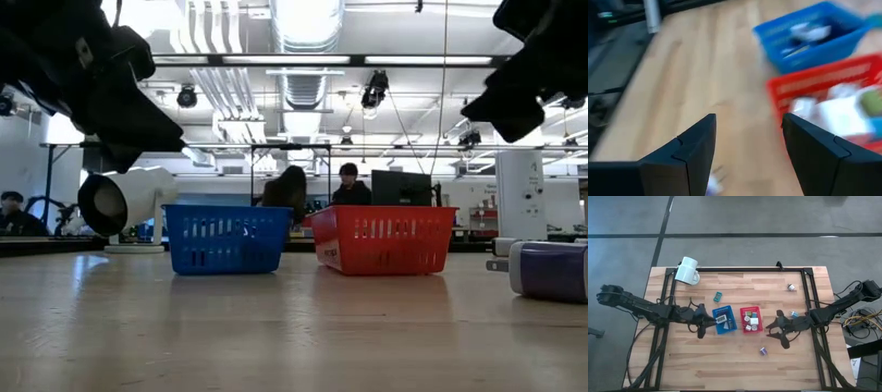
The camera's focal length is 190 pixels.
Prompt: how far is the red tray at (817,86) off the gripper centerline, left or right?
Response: 0.097 m right

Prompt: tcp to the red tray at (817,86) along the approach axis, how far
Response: 0.140 m

